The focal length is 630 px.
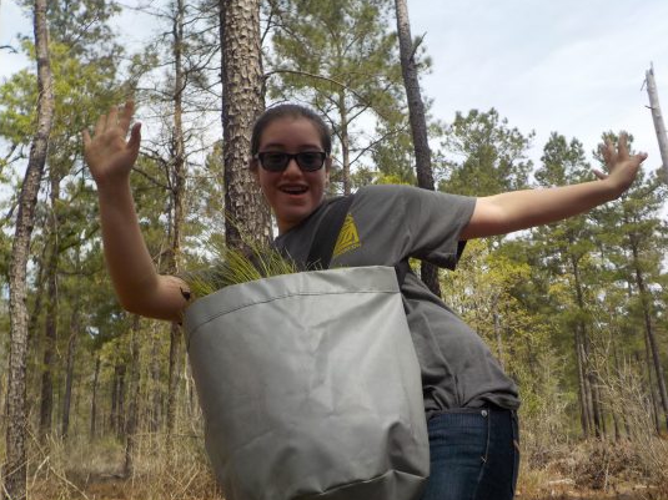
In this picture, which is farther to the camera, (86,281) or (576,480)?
(86,281)

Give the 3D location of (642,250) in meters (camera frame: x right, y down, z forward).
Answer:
(12.37, 0.00, 25.26)

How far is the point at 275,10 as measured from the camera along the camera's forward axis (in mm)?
7006

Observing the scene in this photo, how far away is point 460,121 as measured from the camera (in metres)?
23.7

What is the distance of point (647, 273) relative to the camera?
80.5ft

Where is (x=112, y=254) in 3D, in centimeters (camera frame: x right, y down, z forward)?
(-40, 1, 114)

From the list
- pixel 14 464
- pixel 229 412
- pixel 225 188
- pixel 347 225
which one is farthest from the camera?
pixel 14 464

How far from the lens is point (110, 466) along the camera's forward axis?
17.0m

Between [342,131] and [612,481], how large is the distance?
992 centimetres

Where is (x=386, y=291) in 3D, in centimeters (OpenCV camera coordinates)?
(9, 7, 108)

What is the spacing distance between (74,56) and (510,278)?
45.4ft

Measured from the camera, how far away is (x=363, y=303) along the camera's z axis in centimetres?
104

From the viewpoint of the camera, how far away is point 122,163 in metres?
1.09

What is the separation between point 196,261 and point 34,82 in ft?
42.1

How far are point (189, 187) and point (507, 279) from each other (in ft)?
41.2

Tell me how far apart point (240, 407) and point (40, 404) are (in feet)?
50.4

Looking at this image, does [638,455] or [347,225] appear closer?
[347,225]

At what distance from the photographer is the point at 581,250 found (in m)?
23.6

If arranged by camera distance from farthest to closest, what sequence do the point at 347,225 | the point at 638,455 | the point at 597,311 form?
the point at 597,311 → the point at 638,455 → the point at 347,225

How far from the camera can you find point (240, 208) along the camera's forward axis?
452 cm

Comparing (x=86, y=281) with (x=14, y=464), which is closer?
(x=14, y=464)

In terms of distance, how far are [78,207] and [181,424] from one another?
786 centimetres

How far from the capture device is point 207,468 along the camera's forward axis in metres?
6.61
